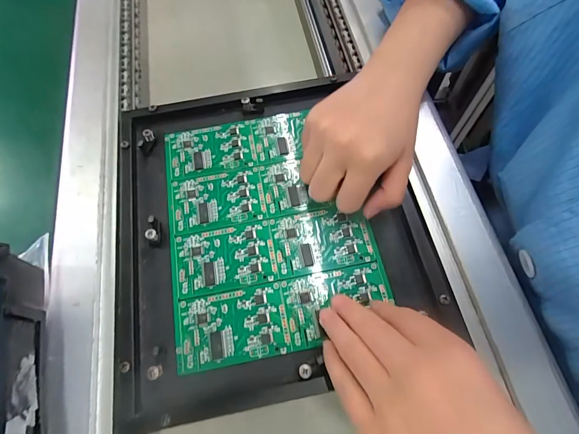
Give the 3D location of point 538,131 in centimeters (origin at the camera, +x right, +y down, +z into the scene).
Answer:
(17.4, -6.0, 23.0)

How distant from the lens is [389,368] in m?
0.160

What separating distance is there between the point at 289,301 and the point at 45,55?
0.704 meters

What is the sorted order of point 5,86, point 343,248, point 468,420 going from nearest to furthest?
1. point 468,420
2. point 343,248
3. point 5,86

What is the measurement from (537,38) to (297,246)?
233mm

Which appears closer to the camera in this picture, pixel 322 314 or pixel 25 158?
pixel 322 314

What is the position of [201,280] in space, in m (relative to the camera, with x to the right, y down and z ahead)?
(-0.066, 0.047, 0.246)

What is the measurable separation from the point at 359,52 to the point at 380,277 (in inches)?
9.30

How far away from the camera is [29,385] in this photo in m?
0.176

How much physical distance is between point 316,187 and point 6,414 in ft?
0.701

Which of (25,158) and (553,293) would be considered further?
(25,158)

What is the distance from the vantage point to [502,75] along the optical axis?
0.894 feet

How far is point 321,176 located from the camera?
0.790ft

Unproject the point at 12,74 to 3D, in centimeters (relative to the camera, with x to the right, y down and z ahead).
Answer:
(-52.5, -27.0, 62.4)

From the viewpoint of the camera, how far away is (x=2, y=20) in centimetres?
55.3

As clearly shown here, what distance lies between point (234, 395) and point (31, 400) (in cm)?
11.0

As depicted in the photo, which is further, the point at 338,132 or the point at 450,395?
the point at 338,132

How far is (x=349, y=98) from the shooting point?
0.231m

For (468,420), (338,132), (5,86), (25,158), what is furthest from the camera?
(25,158)

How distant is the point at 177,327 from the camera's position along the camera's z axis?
0.763 ft

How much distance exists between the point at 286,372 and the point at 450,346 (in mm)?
108

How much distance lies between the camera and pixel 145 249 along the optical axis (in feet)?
0.844

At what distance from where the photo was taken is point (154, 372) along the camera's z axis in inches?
8.33
